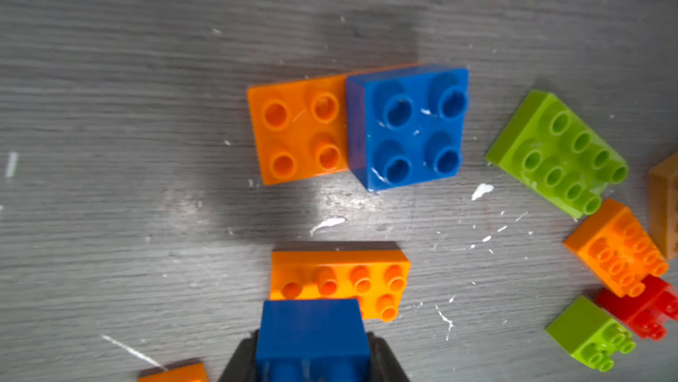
So how far away from us is the orange brick at pixel x=338, y=278 in this picture? No need to be exact. 12 cm
So how far away from us is the blue brick at pixel x=311, y=324 in this picture? No need to be exact. 8 cm
Lining up with the blue brick at pixel x=311, y=324 — what's the left/right and up/down move for the gripper? No need to be exact. right 0 cm, then up 2 cm
